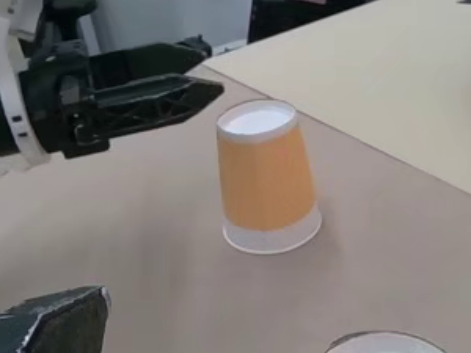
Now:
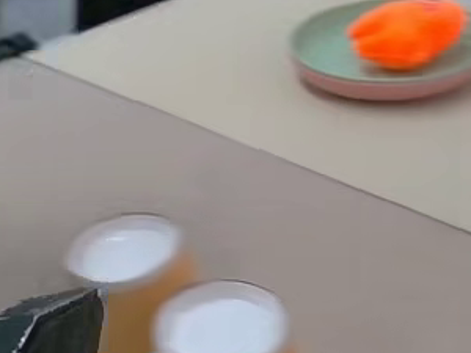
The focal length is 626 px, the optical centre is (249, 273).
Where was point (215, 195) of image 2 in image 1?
[383, 225]
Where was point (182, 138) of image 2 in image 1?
[352, 159]
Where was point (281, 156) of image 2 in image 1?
[461, 187]
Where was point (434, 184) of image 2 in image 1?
out of view
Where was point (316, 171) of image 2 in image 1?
out of view
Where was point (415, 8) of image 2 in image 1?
out of view
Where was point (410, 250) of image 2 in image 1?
out of view
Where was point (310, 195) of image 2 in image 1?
out of view
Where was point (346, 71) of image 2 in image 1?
out of view
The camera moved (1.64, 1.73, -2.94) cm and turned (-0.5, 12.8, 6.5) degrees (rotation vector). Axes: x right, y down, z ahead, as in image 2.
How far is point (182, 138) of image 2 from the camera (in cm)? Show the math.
Same point in image 1: (352, 159)
Lens distortion: small
With the camera's turn undone = (352, 159) rotated by (0.5, -12.8, -6.5) degrees = (198, 151)
Disparity in x = 198 - 182 = 16 px
Pixels from centre = 198 - 249 = -51 px
Depth = (focal length * move right - pixels from centre * move ahead) / disparity = (626 * 1.64 - (-51) * (-2.94)) / 16 = (1026.64 - 149.94) / 16 = 876.7 / 16 = 54.8 cm
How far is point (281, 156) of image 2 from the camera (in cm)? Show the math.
Same point in image 1: (461, 187)
Lens distortion: small
With the camera's turn undone = (461, 187) rotated by (0.5, -12.8, -6.5) degrees = (304, 171)
Disparity in x = 304 - 281 = 23 px
Pixels from centre = 304 - 249 = 55 px
Depth = (focal length * move right - pixels from centre * move ahead) / disparity = (626 * 1.64 - 55 * (-2.94)) / 23 = (1026.64 - (-161.7)) / 23 = 1188.34 / 23 = 51.7 cm
